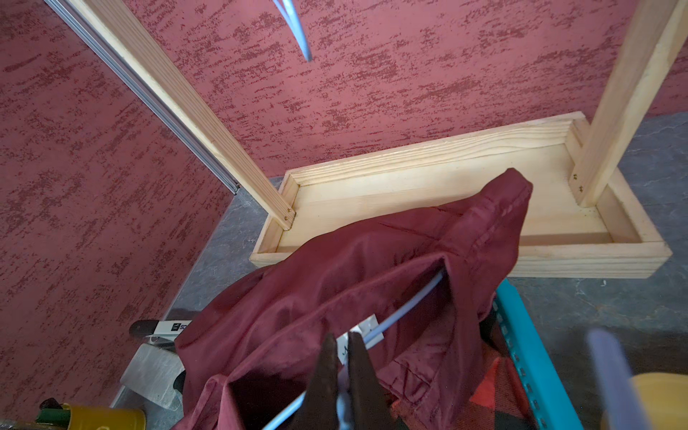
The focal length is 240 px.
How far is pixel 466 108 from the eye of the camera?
0.442 meters

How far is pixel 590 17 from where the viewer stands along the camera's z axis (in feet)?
1.024

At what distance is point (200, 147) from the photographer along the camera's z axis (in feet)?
2.278

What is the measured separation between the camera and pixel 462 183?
441 mm

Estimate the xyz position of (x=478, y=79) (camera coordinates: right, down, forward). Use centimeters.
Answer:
(22.9, -20.3, 40.0)

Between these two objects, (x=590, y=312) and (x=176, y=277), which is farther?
(x=176, y=277)

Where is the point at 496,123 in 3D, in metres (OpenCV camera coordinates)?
(0.291, -0.151, 0.448)

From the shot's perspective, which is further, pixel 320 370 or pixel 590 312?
pixel 590 312

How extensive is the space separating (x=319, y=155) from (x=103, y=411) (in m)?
0.590

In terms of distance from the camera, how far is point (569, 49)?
13.44 inches

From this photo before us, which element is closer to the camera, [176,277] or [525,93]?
[525,93]

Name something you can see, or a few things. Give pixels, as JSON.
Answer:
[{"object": "pale wire hanger", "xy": [409, 305]}]

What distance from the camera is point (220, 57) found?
1.613ft

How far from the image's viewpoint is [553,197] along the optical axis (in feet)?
1.193

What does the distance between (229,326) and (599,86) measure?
0.604 metres

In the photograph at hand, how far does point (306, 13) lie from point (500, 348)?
1.617 ft

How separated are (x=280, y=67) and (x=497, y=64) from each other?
0.380 metres

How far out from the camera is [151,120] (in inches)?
24.21
